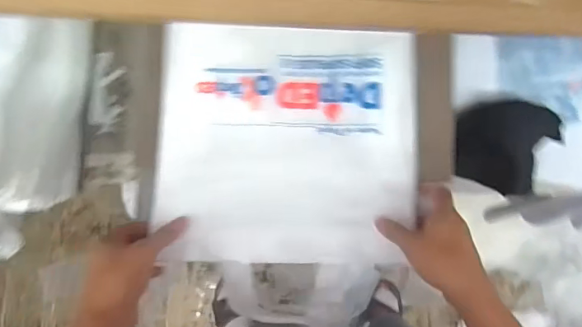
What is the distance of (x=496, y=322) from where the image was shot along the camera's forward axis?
0.401 m

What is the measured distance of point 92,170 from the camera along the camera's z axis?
0.720 m

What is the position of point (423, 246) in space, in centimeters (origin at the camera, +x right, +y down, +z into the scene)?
(13.2, 8.3, 45.7)

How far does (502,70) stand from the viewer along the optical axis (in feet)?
2.207

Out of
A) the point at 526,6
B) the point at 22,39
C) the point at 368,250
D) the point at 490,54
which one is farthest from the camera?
the point at 490,54

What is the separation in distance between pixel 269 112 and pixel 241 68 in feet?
0.207

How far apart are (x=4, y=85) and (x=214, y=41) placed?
0.235m

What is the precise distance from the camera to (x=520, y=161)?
65.5cm

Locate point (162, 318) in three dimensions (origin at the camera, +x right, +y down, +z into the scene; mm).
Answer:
(-353, 437, 1377)

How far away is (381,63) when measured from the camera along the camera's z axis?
0.549 m

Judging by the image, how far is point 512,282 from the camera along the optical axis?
1.318m

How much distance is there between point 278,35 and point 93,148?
0.328 meters

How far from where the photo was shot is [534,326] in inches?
49.33

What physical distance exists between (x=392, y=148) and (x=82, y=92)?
1.464 ft

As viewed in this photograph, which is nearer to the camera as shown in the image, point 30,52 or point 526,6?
point 526,6

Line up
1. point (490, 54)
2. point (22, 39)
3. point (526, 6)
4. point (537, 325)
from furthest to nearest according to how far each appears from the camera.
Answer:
point (537, 325), point (490, 54), point (22, 39), point (526, 6)

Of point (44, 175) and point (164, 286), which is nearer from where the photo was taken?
point (44, 175)

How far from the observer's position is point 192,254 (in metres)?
0.542

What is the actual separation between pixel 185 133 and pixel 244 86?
88 millimetres

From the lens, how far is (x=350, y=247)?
21.19 inches

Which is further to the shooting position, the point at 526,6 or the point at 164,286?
the point at 164,286

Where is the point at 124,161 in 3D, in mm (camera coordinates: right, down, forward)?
(-230, -3, 705)

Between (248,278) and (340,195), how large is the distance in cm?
14.1
